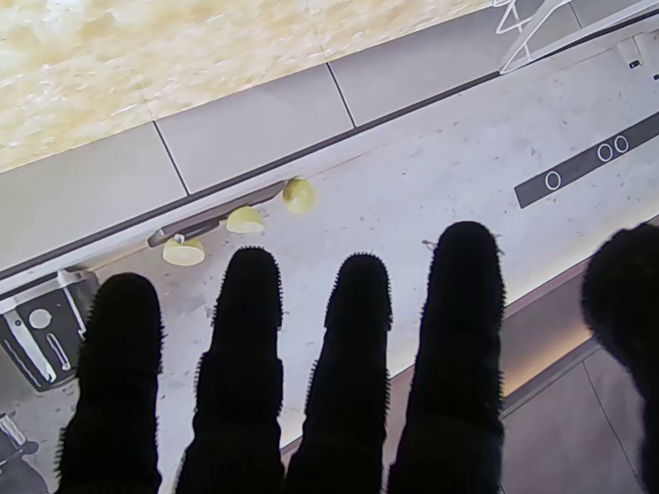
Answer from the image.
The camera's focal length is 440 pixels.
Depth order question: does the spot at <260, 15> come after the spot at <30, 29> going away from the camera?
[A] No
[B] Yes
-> B
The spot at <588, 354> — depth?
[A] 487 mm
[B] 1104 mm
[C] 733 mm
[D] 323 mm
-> C
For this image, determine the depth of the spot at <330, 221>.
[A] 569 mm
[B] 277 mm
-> A
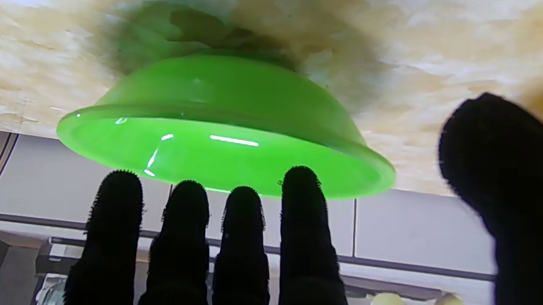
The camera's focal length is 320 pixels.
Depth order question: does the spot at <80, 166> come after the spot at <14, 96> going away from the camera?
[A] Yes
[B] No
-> A
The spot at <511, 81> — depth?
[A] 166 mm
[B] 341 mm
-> A
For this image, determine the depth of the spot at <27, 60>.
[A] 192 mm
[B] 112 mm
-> A
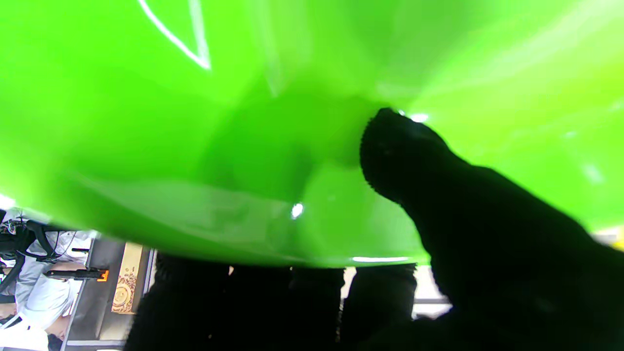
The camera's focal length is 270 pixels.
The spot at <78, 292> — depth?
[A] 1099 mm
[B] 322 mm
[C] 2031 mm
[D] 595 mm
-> D
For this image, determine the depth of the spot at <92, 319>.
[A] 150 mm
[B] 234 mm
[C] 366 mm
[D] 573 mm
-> D
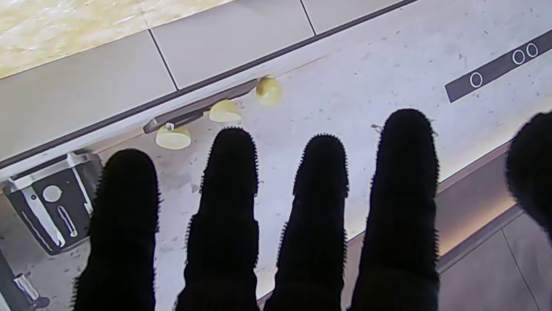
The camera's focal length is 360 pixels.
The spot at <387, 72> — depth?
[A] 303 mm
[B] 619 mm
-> B
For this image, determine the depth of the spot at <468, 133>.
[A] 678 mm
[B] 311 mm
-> A
